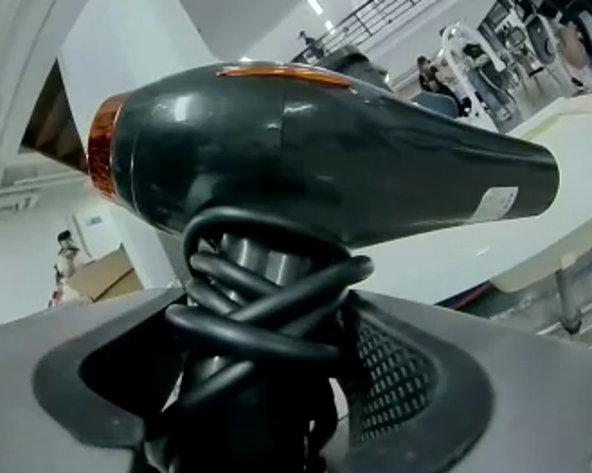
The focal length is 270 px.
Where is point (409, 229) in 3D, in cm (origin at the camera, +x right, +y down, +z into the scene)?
(4.7, -0.2, 11.3)

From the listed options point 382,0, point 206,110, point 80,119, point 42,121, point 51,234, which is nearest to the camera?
point 206,110

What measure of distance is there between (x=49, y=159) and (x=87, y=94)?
181.1 cm

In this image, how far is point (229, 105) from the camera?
84 millimetres

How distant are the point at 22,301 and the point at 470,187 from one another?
4.321m

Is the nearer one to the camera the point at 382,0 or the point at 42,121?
the point at 42,121

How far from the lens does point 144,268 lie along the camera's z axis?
1.402 meters

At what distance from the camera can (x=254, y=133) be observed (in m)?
0.085

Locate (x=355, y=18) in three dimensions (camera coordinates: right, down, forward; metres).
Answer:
(1.429, -4.428, 4.481)

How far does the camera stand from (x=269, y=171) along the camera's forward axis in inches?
3.58

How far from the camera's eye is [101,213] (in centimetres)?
356.2

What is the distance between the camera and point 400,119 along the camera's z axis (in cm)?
9.5

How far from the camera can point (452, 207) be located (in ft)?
0.365

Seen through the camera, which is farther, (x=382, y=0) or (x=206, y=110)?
(x=382, y=0)

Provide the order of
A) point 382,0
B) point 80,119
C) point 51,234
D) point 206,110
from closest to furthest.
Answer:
point 206,110
point 80,119
point 51,234
point 382,0

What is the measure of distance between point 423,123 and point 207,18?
5983 millimetres

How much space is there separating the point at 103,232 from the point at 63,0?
332.4 cm

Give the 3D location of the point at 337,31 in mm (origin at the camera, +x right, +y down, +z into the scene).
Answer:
(1026, -4225, 4656)

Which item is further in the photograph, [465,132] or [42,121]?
[42,121]

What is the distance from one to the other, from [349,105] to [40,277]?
4.338 meters

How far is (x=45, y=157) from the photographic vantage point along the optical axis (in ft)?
7.166

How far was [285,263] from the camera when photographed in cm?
10.3

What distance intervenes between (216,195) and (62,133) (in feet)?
10.512
